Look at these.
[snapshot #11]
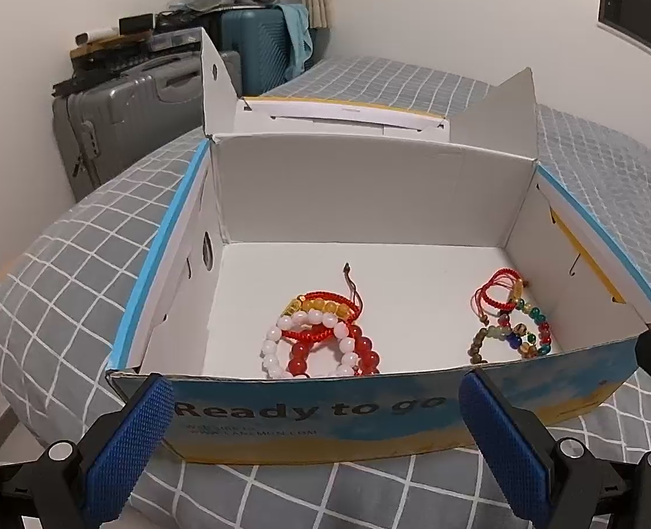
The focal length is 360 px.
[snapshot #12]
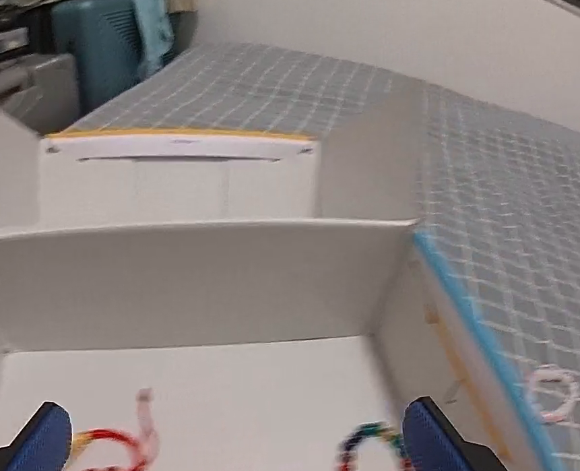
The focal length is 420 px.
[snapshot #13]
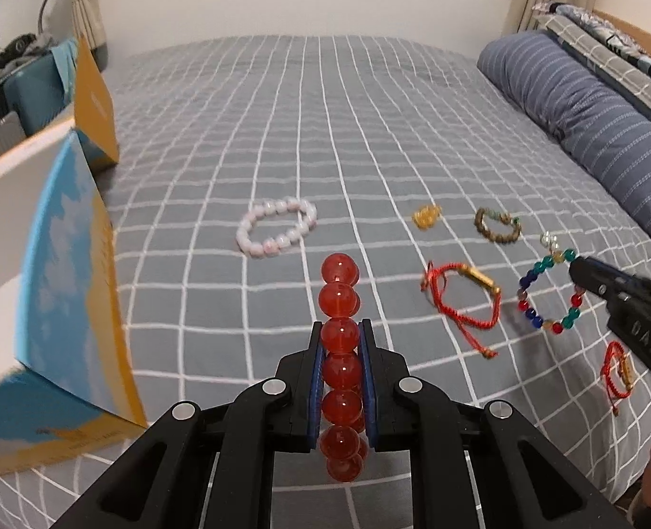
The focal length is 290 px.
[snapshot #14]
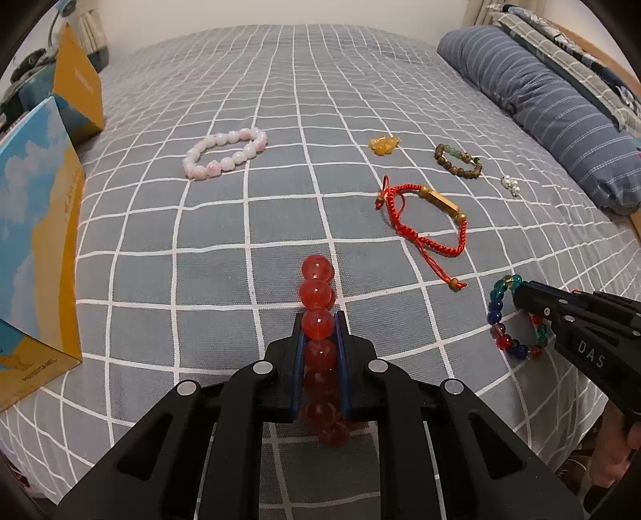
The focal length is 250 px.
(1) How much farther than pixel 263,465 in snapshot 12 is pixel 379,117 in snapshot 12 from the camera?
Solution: Approximately 118 millimeters.
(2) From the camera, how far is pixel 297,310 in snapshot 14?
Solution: 127 millimeters or so.
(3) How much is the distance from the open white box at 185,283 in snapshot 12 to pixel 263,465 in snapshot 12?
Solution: ~137 millimeters
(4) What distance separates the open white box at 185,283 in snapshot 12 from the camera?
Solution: Estimated at 279 millimeters.
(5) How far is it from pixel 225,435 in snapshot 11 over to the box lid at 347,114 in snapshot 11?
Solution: Roughly 478 millimeters.
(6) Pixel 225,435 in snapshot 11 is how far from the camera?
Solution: Around 160 millimeters.
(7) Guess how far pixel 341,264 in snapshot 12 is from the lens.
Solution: The depth is 301 millimeters.
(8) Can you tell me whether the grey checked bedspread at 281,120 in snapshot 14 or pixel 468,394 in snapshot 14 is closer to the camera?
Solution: Pixel 468,394 in snapshot 14, I think.
